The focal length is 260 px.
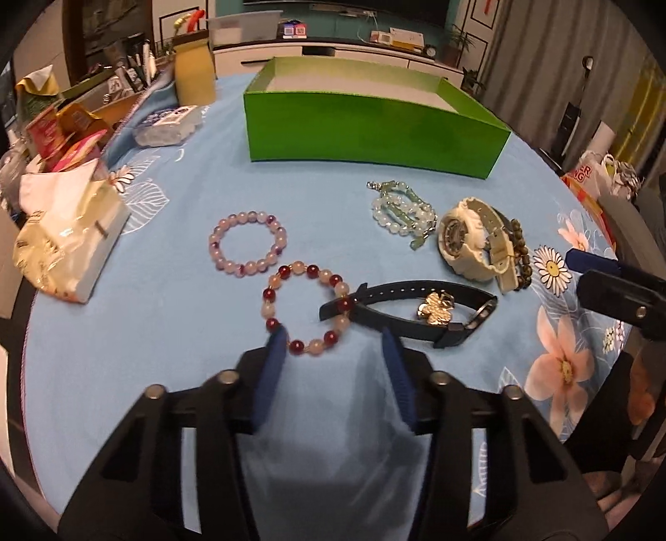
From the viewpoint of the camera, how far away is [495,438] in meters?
0.06

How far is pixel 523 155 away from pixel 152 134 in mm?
597

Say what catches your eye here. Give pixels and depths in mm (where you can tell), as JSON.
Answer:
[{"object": "gold brooch", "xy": [437, 312], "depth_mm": 143}, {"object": "green-white bracelet", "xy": [402, 212]}, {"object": "purple bead bracelet", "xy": [250, 217]}, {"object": "yellow jar", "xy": [194, 75], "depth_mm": 271}, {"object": "red-and-pink bead bracelet", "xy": [298, 266]}, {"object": "white watch", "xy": [466, 241], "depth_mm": 153}]

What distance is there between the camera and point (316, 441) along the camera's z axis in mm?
107

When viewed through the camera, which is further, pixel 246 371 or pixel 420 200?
pixel 420 200

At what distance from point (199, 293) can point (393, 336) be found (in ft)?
0.39

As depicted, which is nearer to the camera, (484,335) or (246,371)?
(246,371)

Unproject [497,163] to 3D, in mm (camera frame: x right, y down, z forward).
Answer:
(242, -147, 298)

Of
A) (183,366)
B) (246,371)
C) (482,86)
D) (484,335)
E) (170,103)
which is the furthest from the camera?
(482,86)

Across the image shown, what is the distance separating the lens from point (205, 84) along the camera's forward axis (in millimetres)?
295

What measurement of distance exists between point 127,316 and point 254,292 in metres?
0.10

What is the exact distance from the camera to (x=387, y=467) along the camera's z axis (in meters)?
0.10

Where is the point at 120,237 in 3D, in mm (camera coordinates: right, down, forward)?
(-182, -22, 161)

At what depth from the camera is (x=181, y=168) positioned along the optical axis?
0.707 feet

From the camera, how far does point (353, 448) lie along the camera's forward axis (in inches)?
4.18

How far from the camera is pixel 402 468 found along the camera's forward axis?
100mm

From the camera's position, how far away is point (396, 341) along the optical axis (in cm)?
10.4

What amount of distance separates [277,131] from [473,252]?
0.19m
